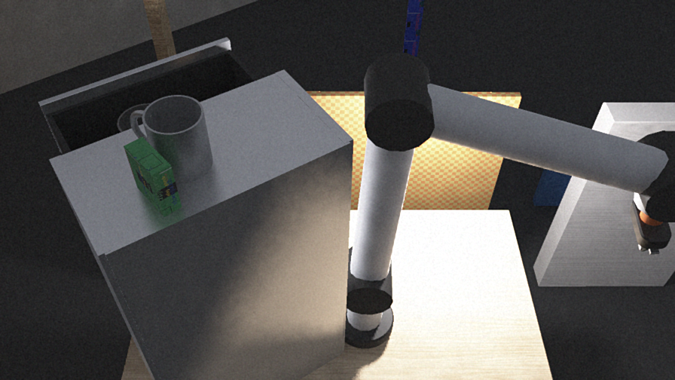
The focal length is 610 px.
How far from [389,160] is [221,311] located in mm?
378

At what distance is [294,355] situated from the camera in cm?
130.0

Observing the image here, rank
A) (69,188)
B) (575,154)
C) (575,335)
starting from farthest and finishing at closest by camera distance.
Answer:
(575,335)
(575,154)
(69,188)

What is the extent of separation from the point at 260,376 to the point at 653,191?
2.699 feet

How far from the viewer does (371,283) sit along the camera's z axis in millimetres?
1286

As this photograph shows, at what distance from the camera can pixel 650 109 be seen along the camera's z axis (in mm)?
1889

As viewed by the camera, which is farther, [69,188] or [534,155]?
[534,155]

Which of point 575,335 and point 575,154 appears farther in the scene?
point 575,335

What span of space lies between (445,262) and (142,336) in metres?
0.894

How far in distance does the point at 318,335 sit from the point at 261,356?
0.142 metres

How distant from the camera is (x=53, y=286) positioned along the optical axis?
2.474 metres

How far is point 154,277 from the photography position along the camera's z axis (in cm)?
87.8

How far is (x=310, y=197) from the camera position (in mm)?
972

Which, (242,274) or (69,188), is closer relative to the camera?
(69,188)

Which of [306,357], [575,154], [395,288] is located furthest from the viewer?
[395,288]

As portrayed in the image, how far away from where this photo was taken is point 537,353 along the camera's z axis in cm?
144.8

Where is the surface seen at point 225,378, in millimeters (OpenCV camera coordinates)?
(-217, 366, 1191)

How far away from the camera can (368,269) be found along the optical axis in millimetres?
1262

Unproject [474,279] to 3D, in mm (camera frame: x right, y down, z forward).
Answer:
(355, 231, 1588)

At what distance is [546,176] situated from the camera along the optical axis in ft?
8.696

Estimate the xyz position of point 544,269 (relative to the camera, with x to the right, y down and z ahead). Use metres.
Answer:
(0.820, 0.315, 2.435)

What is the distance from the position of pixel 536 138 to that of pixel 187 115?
543 millimetres

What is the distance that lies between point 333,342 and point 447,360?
0.917 feet
